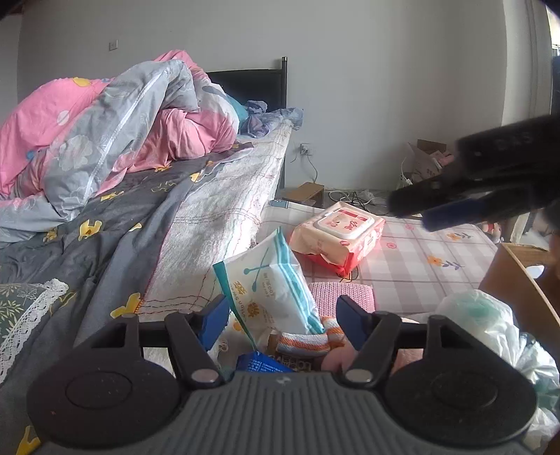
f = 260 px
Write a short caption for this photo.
A robot gripper reaches towards a pile of mixed items in a cluttered bedroom.
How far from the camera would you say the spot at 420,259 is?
17.8in
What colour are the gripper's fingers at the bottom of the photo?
The gripper's fingers are black.
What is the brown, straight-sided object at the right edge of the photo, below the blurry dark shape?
It is a cardboard box.
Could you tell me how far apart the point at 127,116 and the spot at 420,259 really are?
30.2in
